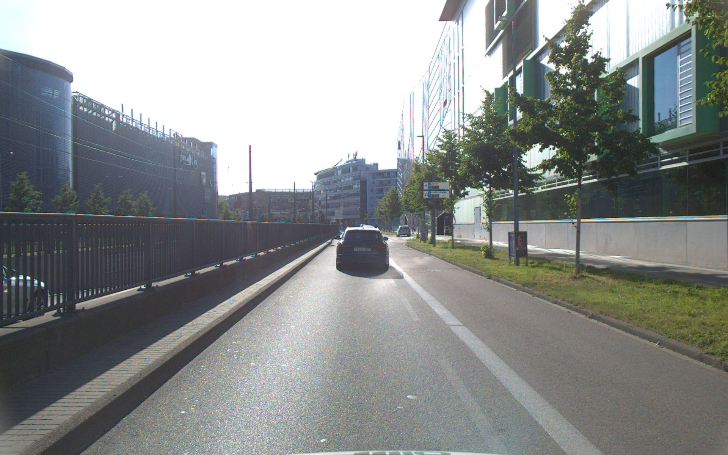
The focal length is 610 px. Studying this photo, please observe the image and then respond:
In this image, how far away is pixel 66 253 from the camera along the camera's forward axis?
631cm

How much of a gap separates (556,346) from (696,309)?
3791 millimetres

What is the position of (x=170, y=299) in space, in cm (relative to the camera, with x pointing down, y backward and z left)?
(110, -928, 303)

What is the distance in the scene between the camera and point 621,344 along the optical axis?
811cm

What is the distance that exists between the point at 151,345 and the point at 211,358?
687 millimetres

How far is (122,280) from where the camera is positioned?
25.5 feet

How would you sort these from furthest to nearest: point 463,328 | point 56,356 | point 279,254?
1. point 279,254
2. point 463,328
3. point 56,356

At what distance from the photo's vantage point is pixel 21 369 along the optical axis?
5076 millimetres

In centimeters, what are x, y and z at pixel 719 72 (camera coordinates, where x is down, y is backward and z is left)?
(-217, -923, -526)

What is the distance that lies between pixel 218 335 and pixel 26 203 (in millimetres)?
67418

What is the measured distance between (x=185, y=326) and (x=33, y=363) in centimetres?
303

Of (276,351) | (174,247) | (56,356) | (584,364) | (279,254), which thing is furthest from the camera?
(279,254)

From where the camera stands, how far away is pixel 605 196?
41869 mm

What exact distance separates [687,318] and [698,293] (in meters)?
3.13

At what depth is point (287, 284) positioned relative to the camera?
16.1 m

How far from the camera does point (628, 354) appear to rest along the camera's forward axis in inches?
294

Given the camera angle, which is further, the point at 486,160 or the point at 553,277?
the point at 486,160

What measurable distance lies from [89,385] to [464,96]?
5878 centimetres

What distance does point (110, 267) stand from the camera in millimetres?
7440

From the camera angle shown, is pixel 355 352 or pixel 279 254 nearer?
pixel 355 352

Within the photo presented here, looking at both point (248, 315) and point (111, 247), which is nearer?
point (111, 247)

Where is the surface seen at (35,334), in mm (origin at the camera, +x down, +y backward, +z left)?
(947, -5469, 2986)

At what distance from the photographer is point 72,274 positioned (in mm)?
6383
